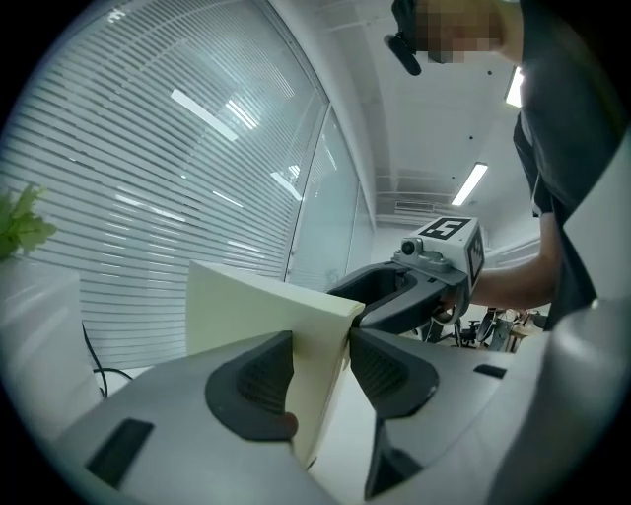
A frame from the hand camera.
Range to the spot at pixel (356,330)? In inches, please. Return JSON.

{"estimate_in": 3.5}

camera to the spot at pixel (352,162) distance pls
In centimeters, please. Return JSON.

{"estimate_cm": 151.1}

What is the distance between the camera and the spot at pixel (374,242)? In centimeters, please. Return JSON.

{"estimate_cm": 375.3}

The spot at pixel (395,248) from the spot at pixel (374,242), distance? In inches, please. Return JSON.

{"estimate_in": 22.7}

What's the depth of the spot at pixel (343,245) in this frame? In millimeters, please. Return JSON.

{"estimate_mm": 1521}

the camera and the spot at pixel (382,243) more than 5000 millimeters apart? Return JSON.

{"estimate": false}

